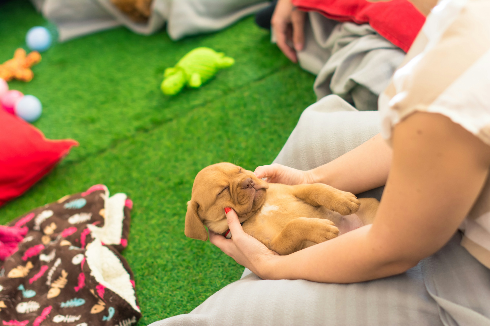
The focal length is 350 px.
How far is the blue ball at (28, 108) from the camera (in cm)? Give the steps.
Endpoints: (29, 94), (29, 122)
Physical size ≈ 25.5 cm
Size in pixels = 122 - 94 = 28 px
Distance from the camera = focal length * physical size / size in pixels = 350 * 25.5 / 28 = 318.8 cm
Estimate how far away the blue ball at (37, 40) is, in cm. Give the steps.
Endpoints: (25, 39), (51, 39)
Physical size ≈ 30.0 cm
Size in pixels = 51 - 25 = 26 px
Distance from the camera = focal length * physical size / size in pixels = 350 * 30.0 / 26 = 403.8 cm
